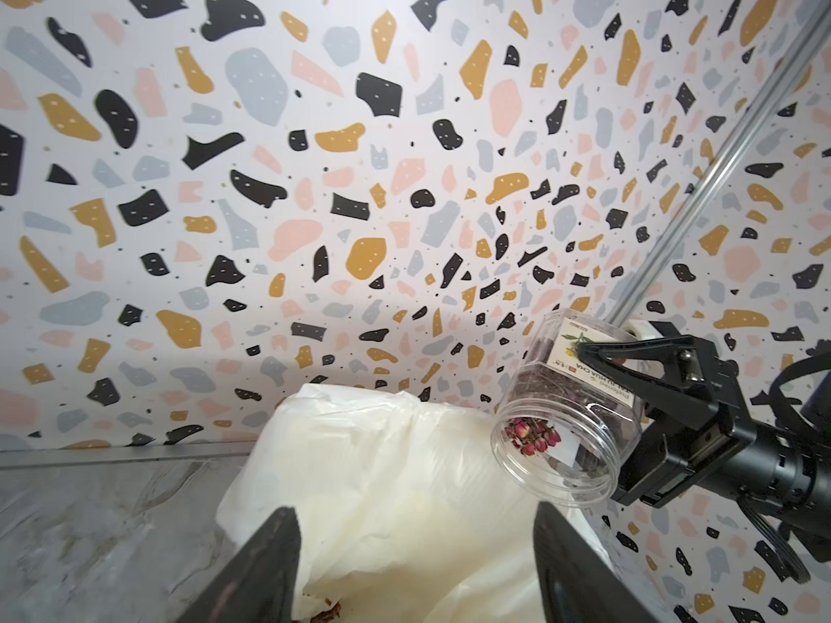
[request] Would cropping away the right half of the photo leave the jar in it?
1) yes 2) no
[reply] 2
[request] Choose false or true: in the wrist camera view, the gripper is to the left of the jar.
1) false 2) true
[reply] 2
